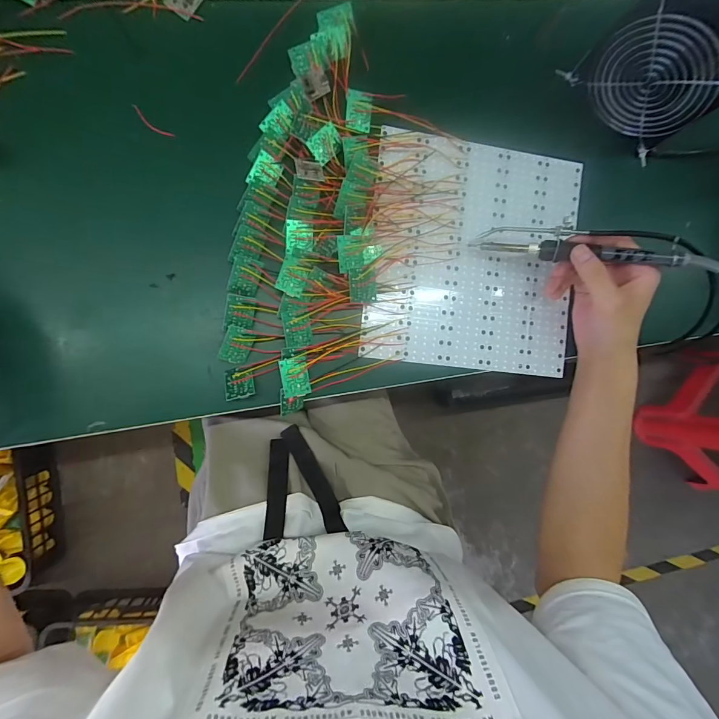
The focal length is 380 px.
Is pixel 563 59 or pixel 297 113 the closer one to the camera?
pixel 297 113

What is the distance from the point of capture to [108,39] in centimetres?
35.5

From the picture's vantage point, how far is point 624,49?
0.370m

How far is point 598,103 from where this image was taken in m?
0.410

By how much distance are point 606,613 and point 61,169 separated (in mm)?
647

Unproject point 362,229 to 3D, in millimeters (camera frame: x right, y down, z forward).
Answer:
(3, -128, 375)

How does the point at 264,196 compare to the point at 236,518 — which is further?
the point at 236,518

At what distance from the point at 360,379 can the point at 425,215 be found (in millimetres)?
182

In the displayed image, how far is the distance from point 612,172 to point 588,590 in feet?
1.505

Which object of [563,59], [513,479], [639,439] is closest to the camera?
[563,59]

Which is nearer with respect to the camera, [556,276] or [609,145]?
[556,276]

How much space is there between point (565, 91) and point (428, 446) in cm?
97.8

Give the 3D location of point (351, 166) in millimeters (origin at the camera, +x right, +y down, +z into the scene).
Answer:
(-7, -185, 366)

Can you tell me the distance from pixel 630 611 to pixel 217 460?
0.468 m

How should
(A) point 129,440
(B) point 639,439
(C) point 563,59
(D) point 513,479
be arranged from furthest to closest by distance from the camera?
(B) point 639,439 → (D) point 513,479 → (A) point 129,440 → (C) point 563,59

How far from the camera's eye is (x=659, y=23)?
0.334 meters

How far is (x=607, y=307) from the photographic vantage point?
343 mm

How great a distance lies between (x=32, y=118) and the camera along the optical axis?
34.5 centimetres

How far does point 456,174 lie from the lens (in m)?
0.406

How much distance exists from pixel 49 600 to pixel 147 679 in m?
1.167

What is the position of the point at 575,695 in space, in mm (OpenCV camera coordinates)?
(157, 244, 278)

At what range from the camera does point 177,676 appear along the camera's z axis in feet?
0.898

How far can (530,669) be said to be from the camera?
0.292m
